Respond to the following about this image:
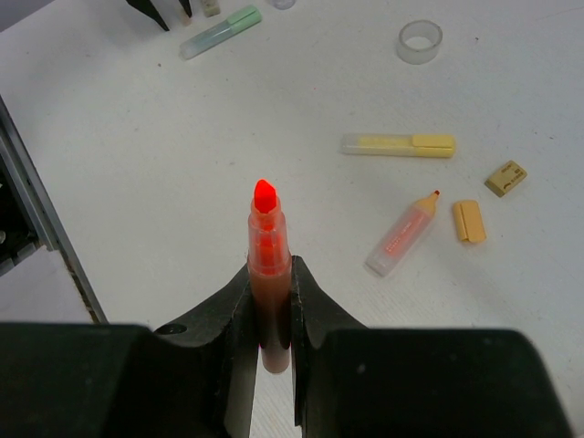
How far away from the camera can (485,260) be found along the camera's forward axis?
336 mm

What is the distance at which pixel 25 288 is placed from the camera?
1.281 feet

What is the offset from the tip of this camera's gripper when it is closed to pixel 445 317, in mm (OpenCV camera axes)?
(146, 68, 175)

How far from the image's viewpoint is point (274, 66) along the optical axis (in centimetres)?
45.6

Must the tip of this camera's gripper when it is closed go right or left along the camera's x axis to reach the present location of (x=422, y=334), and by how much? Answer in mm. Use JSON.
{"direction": "right", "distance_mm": 19}

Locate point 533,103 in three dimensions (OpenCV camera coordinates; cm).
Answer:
(26.3, -13.2, 38.6)

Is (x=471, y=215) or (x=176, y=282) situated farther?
(x=176, y=282)

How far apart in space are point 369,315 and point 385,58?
308 millimetres

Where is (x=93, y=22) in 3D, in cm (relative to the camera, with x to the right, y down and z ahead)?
(-30.2, -30.7, 53.7)

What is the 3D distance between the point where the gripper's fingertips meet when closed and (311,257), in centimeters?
21.5

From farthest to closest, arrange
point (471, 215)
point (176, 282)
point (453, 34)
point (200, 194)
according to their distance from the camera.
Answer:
1. point (453, 34)
2. point (200, 194)
3. point (176, 282)
4. point (471, 215)

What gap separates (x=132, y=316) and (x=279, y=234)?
0.340 m

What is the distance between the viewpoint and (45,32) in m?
0.545

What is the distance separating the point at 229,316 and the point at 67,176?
453 mm

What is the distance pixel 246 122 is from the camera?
43.1 cm

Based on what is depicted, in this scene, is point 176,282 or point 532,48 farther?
point 532,48

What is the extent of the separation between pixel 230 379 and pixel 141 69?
521mm

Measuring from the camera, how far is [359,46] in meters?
0.448

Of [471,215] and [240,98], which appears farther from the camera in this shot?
[240,98]

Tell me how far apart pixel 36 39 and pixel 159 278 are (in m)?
0.454

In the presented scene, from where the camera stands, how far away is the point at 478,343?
1.33 inches

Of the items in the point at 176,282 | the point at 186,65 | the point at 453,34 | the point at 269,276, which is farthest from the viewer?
the point at 186,65

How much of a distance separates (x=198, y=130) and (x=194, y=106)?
0.039 m

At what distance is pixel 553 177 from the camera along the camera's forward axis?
35.5 centimetres

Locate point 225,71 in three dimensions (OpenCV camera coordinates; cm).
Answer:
(-8.7, -19.9, 46.4)

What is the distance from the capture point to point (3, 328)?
0.035m

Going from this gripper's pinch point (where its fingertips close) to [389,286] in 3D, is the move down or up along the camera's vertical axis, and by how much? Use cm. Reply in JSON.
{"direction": "down", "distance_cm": 4.3}
